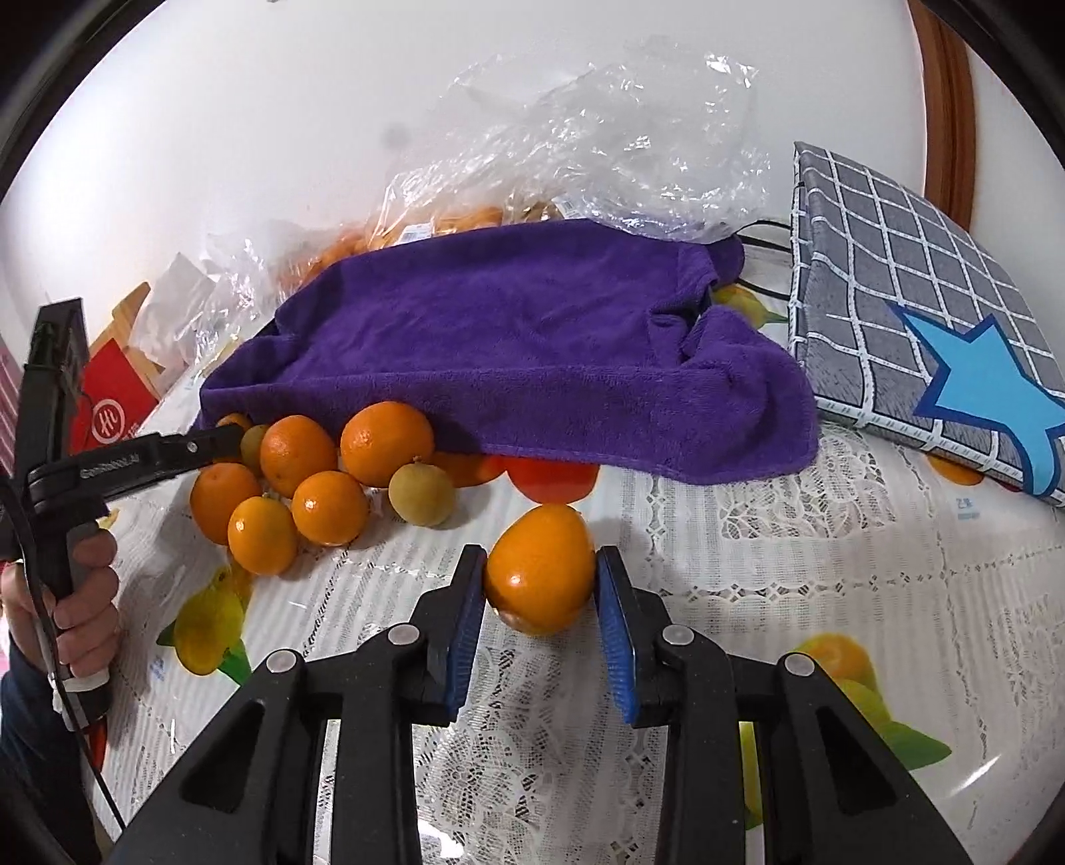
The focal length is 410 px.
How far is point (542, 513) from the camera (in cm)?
11.8
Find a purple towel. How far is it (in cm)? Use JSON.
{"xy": [552, 341], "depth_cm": 21.9}
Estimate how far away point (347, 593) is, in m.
0.141
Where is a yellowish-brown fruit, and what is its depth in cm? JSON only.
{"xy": [419, 488], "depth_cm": 14.7}
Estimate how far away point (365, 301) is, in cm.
32.5
